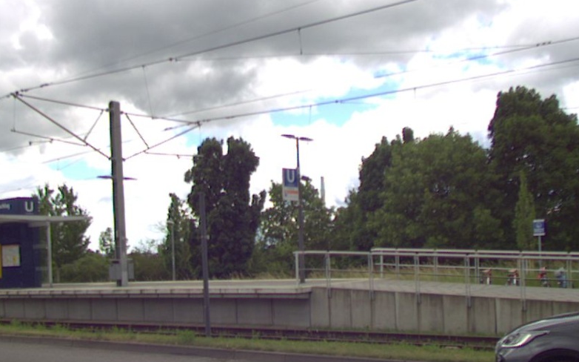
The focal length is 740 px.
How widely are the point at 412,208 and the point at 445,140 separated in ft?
12.8

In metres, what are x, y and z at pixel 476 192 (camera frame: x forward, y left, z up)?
(40.32, -9.80, -0.65)

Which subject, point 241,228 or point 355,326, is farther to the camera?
point 241,228

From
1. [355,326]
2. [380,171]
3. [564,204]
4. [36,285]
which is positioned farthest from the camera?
[380,171]

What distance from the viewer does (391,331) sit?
17695mm

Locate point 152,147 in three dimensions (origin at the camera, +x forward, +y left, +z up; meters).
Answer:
(27.53, 5.14, 1.21)

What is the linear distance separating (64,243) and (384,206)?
826 inches

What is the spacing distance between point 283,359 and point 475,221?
29413 millimetres

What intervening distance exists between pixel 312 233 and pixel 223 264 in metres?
14.6

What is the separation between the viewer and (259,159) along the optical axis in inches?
2110

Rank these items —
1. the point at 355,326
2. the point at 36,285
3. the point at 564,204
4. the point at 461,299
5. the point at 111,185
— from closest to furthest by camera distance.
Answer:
the point at 461,299 < the point at 355,326 < the point at 111,185 < the point at 36,285 < the point at 564,204

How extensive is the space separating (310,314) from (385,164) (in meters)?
28.7

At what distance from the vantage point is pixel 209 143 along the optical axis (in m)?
54.0

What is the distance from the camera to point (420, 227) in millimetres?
39822

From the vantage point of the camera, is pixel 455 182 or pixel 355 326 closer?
pixel 355 326

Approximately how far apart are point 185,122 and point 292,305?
1180 centimetres

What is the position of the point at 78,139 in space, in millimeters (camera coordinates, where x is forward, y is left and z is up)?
(24731, 7163, 1381)

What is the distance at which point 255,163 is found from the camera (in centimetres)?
5355

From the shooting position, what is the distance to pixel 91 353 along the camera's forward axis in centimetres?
1301

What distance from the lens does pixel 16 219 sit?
26958mm

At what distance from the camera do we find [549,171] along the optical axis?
39237 mm

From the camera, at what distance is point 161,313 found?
71.9ft

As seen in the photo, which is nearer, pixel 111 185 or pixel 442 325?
pixel 442 325
